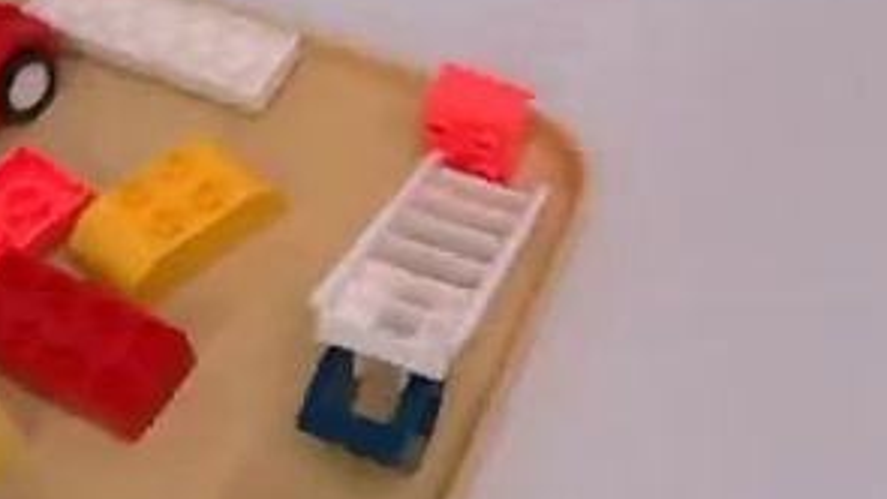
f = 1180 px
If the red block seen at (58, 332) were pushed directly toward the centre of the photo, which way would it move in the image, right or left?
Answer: right
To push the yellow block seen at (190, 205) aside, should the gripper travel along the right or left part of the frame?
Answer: left
